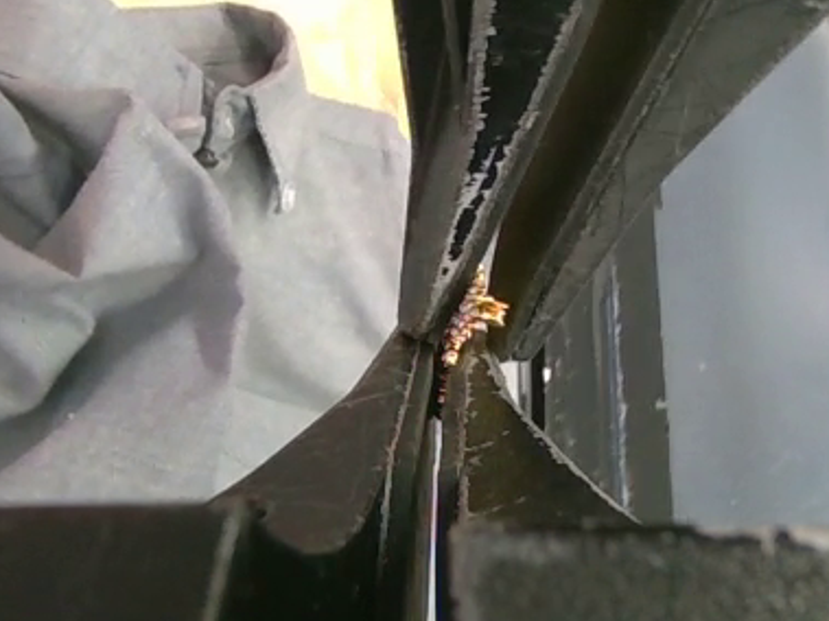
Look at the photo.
**Question:** Which way to the grey shirt at (64,283) from the tool tip, left or right?
Options: left | right
**Answer:** left

